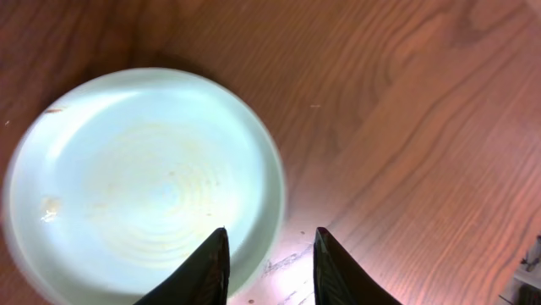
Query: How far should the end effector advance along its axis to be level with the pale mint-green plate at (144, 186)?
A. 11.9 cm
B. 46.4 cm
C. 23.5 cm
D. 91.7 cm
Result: A
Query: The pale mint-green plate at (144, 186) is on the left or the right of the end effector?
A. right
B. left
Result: B
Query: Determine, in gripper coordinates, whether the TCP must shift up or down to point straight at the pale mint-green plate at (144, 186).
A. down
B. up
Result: A
